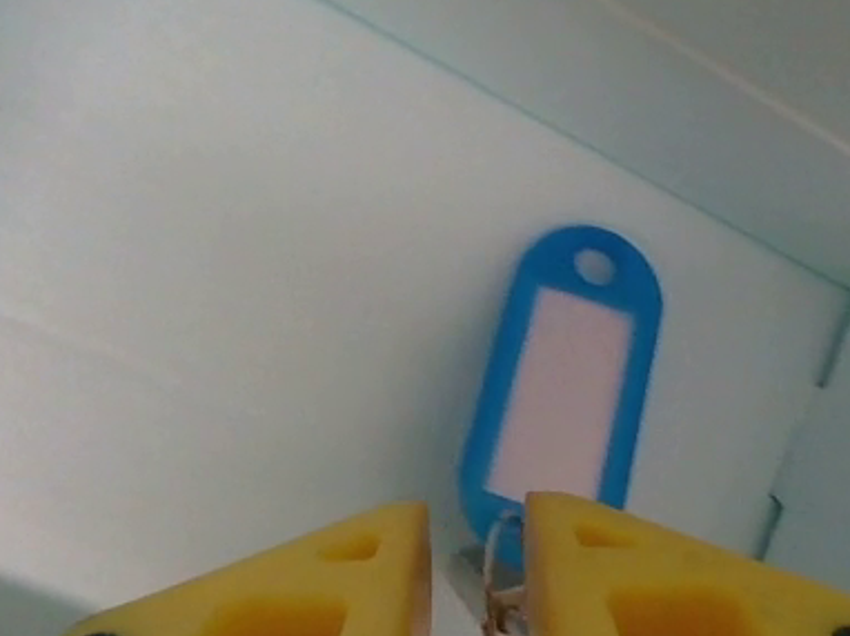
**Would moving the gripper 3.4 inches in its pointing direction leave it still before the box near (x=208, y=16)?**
no

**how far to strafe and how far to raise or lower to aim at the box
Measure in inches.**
left: 1.4 inches, up: 1.8 inches

